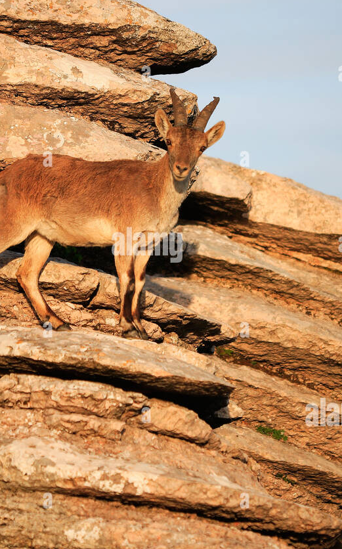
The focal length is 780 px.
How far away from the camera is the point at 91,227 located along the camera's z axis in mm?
12133

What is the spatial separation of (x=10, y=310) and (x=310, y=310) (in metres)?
6.61

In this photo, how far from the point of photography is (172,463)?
985 centimetres

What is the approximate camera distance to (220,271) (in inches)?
627

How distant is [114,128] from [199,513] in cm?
869

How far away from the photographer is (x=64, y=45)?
15722mm

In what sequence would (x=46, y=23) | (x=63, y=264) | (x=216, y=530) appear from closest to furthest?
(x=216, y=530)
(x=63, y=264)
(x=46, y=23)

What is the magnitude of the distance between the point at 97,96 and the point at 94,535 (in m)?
9.03

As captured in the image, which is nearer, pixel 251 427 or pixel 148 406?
pixel 148 406

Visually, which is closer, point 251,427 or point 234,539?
point 234,539

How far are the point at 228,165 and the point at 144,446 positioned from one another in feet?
30.3

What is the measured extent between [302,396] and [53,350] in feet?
20.6

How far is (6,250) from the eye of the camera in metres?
13.2

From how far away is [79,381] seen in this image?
32.7ft

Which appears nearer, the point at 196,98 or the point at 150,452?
the point at 150,452

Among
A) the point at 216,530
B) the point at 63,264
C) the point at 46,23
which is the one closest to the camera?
the point at 216,530

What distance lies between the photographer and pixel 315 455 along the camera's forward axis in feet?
46.4

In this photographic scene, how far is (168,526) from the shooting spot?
8959 mm

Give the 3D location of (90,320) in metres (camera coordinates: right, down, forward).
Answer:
(-1.34, 0.77, 12.85)

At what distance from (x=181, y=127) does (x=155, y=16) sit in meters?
4.96

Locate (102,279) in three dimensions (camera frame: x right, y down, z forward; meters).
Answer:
(-1.14, 0.08, 12.80)

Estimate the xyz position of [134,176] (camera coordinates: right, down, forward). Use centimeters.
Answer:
(-58, -156, 1244)

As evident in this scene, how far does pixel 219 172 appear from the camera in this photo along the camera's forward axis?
661 inches
